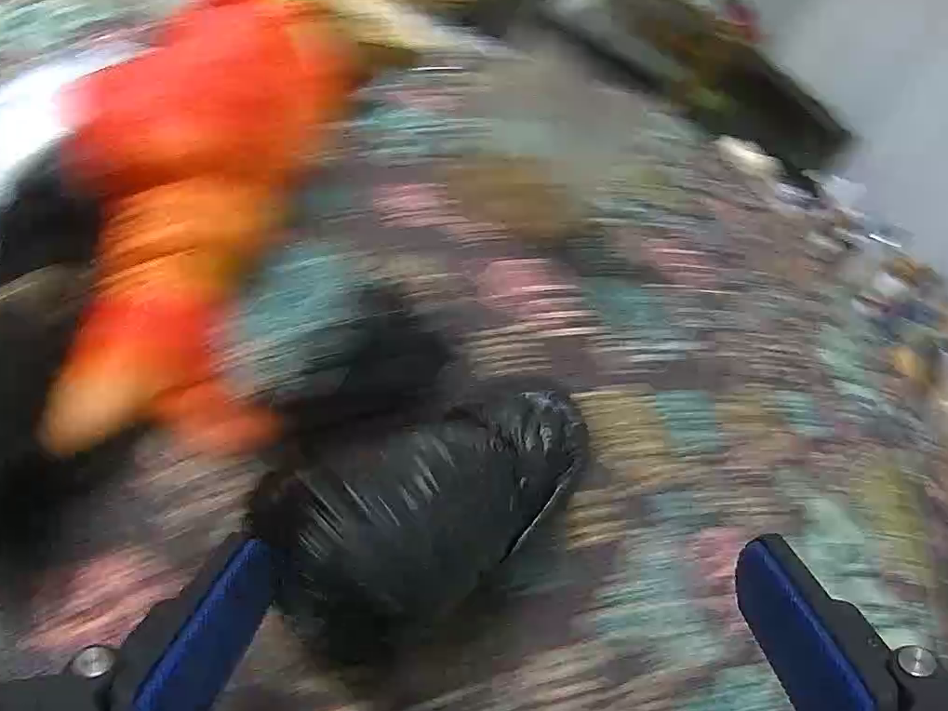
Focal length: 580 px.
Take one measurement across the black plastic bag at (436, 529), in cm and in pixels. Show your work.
Actual span ~ 4.2 cm
Endpoints: (400, 432), (463, 601)
Span in pixels = sqrt((463 - 400)**2 + (601 - 432)**2) = 180 px
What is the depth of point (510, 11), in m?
2.176
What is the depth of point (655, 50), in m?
2.011
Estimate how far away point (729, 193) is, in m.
0.605
